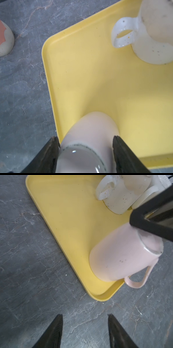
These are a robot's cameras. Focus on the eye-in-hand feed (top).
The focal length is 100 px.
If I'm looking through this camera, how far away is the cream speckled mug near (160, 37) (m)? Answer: 0.107 meters
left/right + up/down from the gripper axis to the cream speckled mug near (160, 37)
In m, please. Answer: 0.085 meters right / 0.084 meters up
